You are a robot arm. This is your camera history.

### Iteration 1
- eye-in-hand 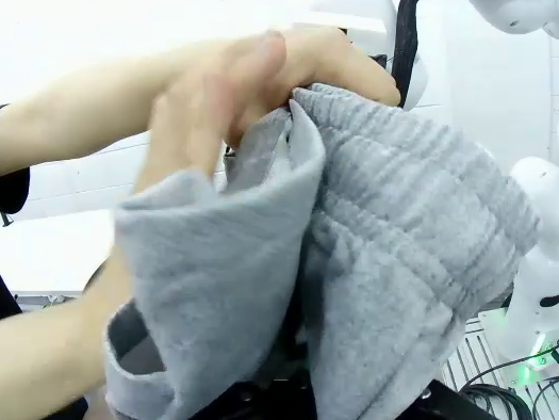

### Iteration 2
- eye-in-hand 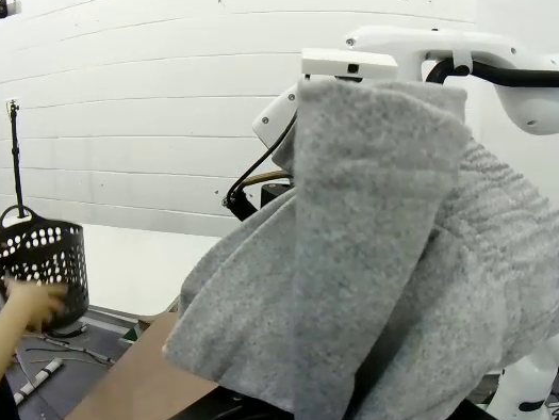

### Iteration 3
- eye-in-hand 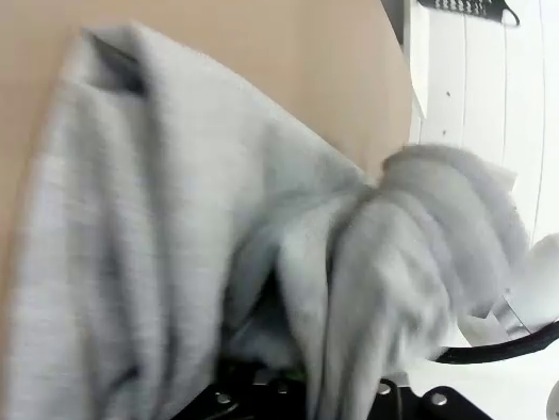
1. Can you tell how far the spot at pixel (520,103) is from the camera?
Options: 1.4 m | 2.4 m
1.4 m
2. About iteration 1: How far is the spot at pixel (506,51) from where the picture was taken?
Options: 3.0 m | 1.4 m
1.4 m
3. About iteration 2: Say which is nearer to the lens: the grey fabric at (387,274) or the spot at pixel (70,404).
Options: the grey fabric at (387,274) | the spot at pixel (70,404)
the grey fabric at (387,274)
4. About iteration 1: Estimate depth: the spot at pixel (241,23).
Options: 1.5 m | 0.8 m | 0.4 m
1.5 m
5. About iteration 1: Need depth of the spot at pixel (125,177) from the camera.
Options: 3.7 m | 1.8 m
1.8 m
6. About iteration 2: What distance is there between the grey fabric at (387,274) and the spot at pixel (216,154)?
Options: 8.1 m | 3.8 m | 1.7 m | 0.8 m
1.7 m
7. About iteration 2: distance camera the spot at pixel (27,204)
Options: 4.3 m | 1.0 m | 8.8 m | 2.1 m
2.1 m
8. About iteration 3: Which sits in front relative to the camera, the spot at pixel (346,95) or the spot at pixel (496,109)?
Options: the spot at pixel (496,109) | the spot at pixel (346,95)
the spot at pixel (346,95)
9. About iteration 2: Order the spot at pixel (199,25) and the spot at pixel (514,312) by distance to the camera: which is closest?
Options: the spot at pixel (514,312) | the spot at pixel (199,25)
the spot at pixel (514,312)
